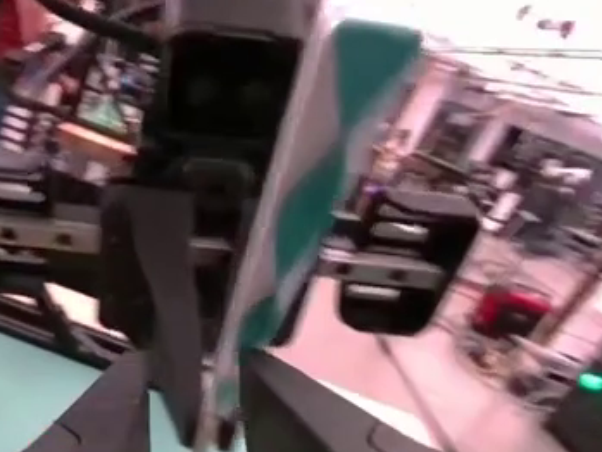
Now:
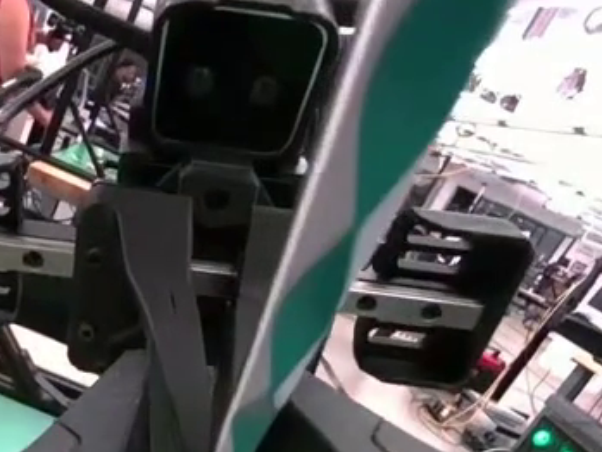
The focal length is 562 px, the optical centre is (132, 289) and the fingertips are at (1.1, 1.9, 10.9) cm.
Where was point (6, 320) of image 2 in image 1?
[42, 282]
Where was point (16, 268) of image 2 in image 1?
[50, 246]
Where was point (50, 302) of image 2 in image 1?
[80, 268]
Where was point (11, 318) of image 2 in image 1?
[47, 280]
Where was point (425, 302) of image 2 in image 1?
[392, 268]
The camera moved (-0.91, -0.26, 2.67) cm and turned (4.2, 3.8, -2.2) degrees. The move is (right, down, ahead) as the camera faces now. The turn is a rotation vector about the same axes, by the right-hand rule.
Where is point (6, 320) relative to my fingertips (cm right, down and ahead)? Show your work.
Same point in image 1: (42, 282)
Lens distortion: small
Corrected for the turn = (42, 282) rotated by (-4.2, -3.8, 2.2) degrees = (3, 319)
Disparity in x = 3 - 6 = -3 px, too small to triangulate
Depth by eye ≈ 18.8 cm
Right of the camera = (x - centre x) × depth / focal length = (6 - 132) × 18.8 / 562 = -4.2 cm
Down from the camera = (y - centre y) × depth / focal length = (320 - 289) × 18.8 / 562 = 1.0 cm
From the fingertips = (right, down, depth) - fingertips = (-4.2, 1.0, 18.8) - (1.1, 1.9, 10.9) = (-5.3, -0.9, 7.9) cm
If I closed now, would that point be between the fingertips? no
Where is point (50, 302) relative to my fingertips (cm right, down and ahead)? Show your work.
Same point in image 1: (80, 268)
Lens distortion: small
Corrected for the turn = (80, 268) rotated by (-4.2, -3.8, 2.2) degrees = (42, 306)
Disparity in x = 42 - 50 = -8 px, too small to triangulate
Depth by eye ≈ 18.7 cm
Right of the camera = (x - centre x) × depth / focal length = (50 - 132) × 18.7 / 562 = -2.7 cm
Down from the camera = (y - centre y) × depth / focal length = (302 - 289) × 18.7 / 562 = 0.4 cm
From the fingertips = (right, down, depth) - fingertips = (-2.7, 0.4, 18.7) - (1.1, 1.9, 10.9) = (-3.8, -1.5, 7.8) cm
If I closed now, would that point be between the fingertips? no
